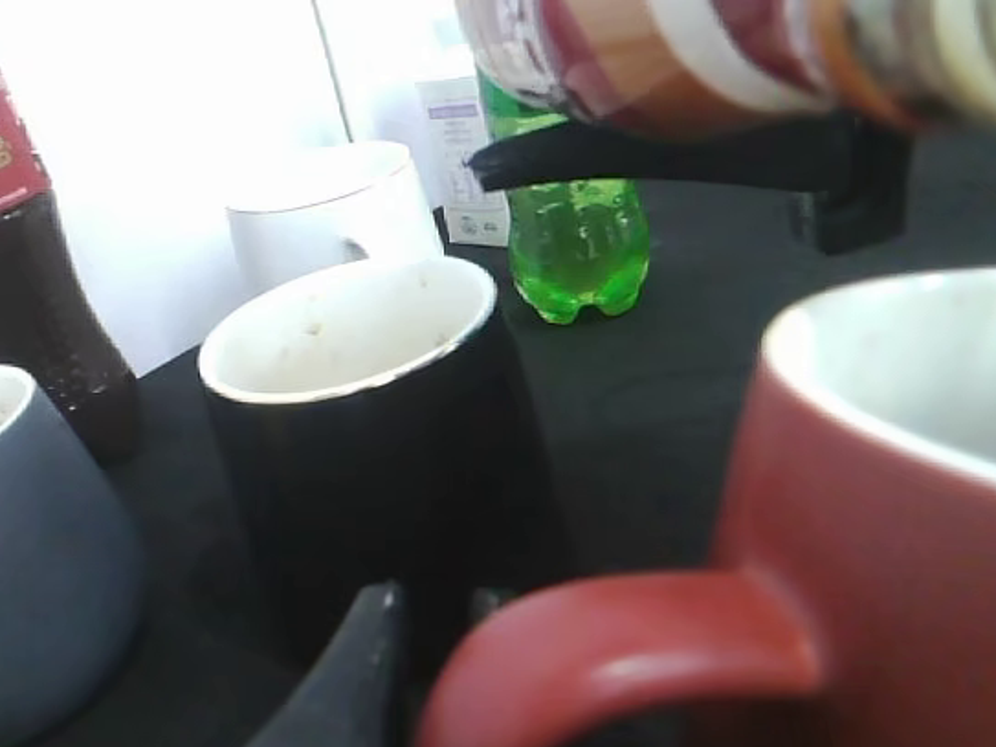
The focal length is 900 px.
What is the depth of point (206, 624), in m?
0.263
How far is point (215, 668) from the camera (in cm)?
24.6
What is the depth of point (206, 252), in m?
0.452
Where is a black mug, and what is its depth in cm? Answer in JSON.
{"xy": [375, 423], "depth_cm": 19.9}
